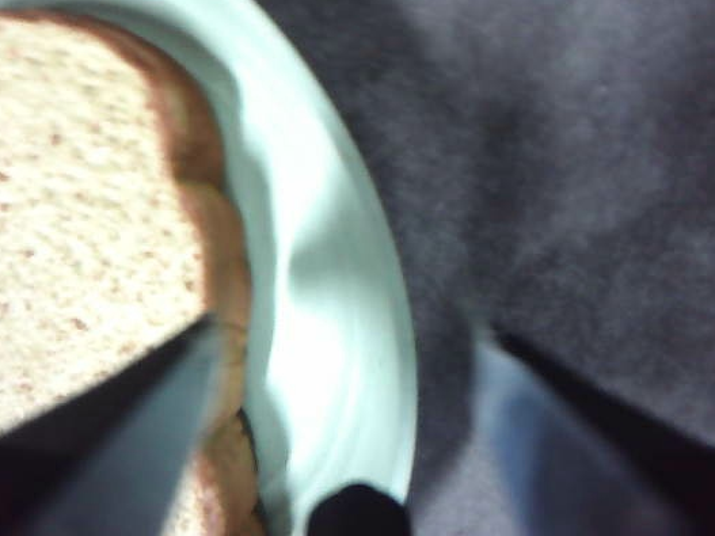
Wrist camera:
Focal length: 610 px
Swiping the bread at [73, 230] away from the gripper: left or right, from the camera's view?
Left.

If the photo were flipped horizontally, which side would the bread at [73, 230] be on, right or left?
Right.

